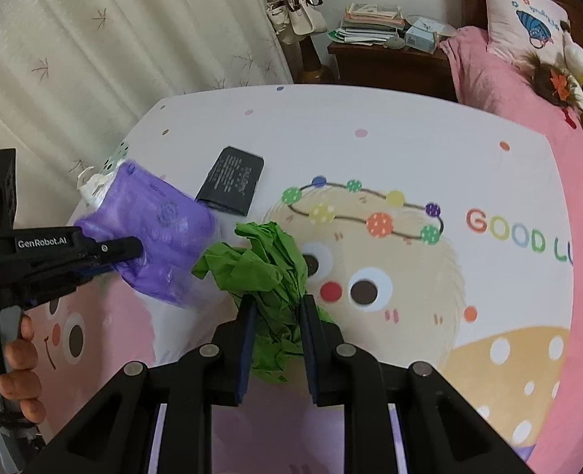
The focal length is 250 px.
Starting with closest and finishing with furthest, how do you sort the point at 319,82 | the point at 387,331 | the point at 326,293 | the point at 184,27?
1. the point at 387,331
2. the point at 326,293
3. the point at 184,27
4. the point at 319,82

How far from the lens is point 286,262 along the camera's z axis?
12.4cm

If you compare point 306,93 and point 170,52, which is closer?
point 306,93

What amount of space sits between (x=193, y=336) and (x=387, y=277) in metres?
0.14

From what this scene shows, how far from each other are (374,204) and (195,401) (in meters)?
0.17

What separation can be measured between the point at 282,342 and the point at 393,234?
103mm

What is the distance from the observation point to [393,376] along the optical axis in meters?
0.07

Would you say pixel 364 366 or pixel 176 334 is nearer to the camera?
pixel 364 366

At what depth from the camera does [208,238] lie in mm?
182

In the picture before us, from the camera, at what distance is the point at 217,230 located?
0.20 m

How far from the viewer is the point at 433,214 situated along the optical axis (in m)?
0.16

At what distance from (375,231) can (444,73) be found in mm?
804

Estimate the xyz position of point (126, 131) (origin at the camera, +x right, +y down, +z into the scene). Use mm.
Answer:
(-338, -219, 413)

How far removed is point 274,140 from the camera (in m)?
0.24

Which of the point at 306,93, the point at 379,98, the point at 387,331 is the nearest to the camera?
the point at 387,331

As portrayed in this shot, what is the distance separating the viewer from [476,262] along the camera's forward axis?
0.14 metres

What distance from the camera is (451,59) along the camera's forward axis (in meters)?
0.54

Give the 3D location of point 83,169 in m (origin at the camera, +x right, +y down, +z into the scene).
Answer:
(-0.403, -0.132, 0.358)

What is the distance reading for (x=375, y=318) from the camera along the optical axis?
5.65 inches

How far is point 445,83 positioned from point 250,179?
0.82 metres

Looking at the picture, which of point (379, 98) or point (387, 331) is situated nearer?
point (387, 331)

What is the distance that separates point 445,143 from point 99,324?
0.38 meters

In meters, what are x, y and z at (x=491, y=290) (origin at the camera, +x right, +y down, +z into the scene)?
(0.132, 0.035, 0.126)
